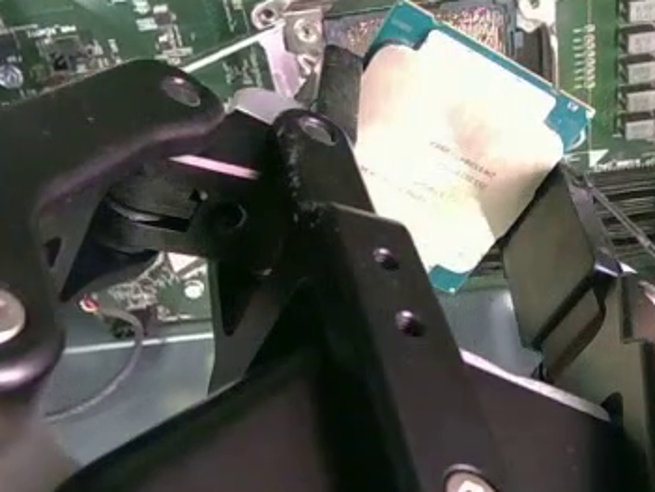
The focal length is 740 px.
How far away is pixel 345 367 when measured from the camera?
76 millimetres

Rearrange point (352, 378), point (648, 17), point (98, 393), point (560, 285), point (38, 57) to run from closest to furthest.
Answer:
point (352, 378) < point (560, 285) < point (648, 17) < point (38, 57) < point (98, 393)

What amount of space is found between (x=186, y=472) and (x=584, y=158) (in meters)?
0.222

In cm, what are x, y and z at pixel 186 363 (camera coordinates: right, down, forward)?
(-5.3, 4.5, 29.4)

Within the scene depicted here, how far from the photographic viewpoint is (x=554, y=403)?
0.090m

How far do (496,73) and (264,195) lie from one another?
0.056 meters

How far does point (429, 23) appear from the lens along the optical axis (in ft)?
0.435

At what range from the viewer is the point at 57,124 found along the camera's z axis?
0.290 ft

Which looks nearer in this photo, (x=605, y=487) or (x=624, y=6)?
(x=605, y=487)

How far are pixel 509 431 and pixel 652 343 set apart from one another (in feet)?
0.100

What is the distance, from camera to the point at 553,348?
0.125 m

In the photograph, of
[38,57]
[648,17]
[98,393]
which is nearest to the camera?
[648,17]

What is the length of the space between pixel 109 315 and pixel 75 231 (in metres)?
0.225

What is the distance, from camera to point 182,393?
28.1 cm

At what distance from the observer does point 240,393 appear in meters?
0.074

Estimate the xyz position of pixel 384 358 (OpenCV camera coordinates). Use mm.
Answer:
(6, 11, 73)

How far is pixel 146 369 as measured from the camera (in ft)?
0.971

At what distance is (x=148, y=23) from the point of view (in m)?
0.236

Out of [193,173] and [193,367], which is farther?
[193,367]

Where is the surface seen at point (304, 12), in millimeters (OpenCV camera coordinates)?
(-7, -72, 226)

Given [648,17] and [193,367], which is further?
[193,367]

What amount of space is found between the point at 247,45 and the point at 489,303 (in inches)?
5.27
